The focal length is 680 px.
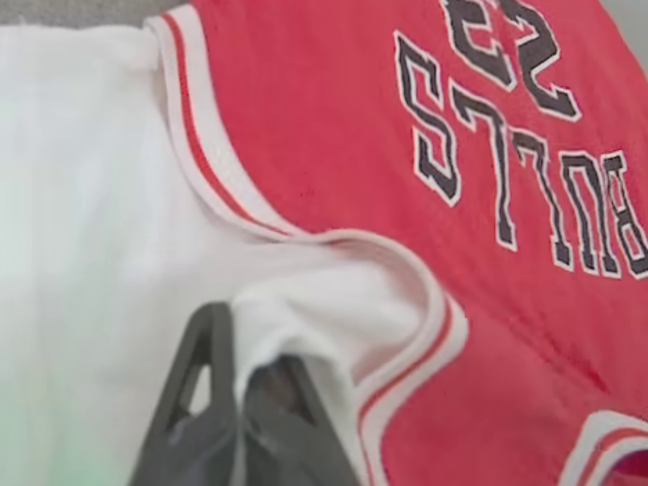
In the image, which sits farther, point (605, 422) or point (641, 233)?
point (641, 233)

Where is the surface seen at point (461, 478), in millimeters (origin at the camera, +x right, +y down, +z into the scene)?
(33, 58, 177)

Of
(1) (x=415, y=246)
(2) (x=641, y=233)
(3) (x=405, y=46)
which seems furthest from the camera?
(2) (x=641, y=233)

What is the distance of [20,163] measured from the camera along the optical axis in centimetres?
14.4

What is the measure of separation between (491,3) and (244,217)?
214 mm

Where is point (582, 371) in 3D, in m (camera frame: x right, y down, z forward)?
(0.088, 0.044, 0.251)

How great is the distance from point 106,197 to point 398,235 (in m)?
0.090

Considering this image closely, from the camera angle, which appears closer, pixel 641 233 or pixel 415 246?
pixel 415 246

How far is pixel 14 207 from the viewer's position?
0.461 ft

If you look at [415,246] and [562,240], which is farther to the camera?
[562,240]

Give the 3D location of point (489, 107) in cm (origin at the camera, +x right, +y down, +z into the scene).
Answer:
(6.5, -5.5, 28.4)

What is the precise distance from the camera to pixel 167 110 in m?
0.168

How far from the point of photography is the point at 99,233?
0.480 ft

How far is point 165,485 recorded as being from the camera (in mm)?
71

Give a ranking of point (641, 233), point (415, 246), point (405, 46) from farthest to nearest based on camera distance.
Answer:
point (641, 233), point (405, 46), point (415, 246)

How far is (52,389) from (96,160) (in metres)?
0.053

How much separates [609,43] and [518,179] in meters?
0.185

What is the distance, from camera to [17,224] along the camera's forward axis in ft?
0.459

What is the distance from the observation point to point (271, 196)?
7.01 inches

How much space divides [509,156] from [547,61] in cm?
8.7

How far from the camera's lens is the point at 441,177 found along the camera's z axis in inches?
9.49

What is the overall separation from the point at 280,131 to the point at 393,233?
4.4cm

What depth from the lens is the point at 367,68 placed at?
9.16 inches
